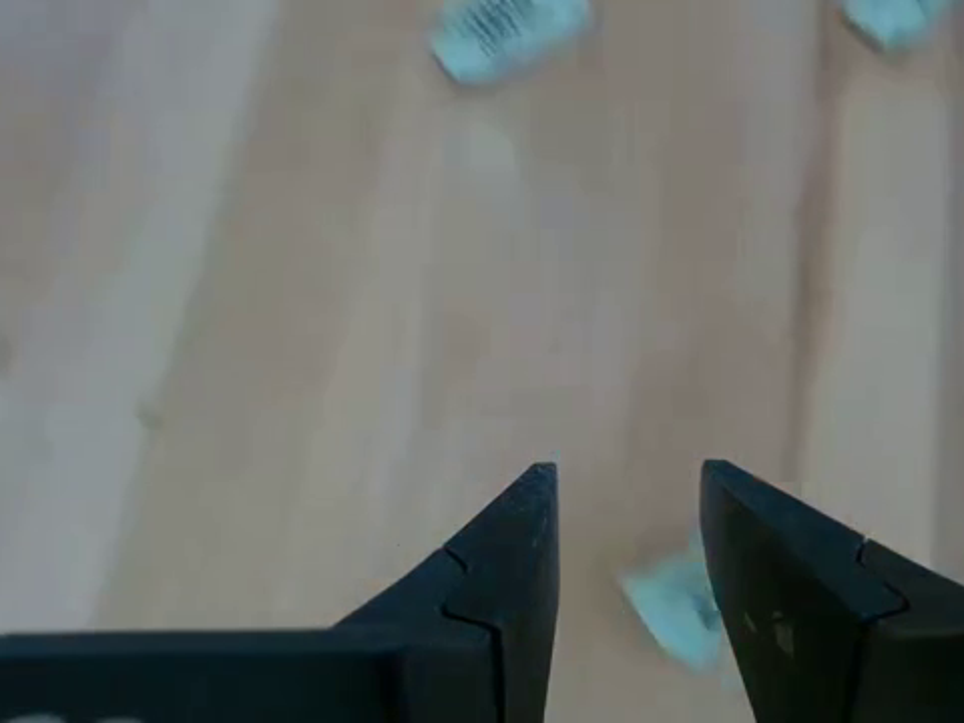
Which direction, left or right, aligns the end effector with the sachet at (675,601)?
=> Right
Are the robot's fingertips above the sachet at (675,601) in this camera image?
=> Yes
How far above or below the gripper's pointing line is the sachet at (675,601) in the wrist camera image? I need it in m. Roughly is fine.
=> Down by 0.07m
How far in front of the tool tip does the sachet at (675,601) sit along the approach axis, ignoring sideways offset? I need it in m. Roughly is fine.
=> 0.05m
